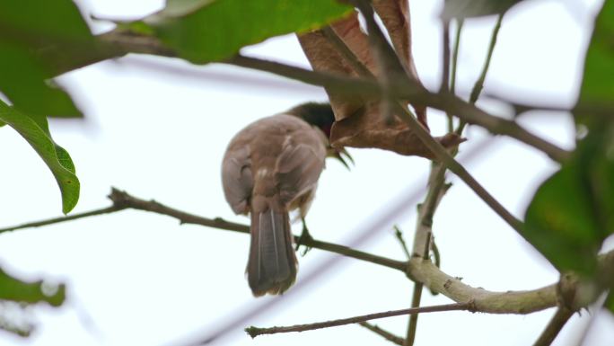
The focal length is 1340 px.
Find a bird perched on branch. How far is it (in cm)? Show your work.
Pixel: (277, 186)
Edge pixels: (256, 296), (292, 109)
Size in pixels = sqrt((292 - 256)**2 + (296 - 109)**2) = 190 px
True size ~ 18.5 cm
Depth = focal length * true size / size in pixels = 1340 * 18.5 / 190 = 130.5 cm
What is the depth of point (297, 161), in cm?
131.6
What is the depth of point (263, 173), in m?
1.308
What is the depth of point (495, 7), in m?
0.606
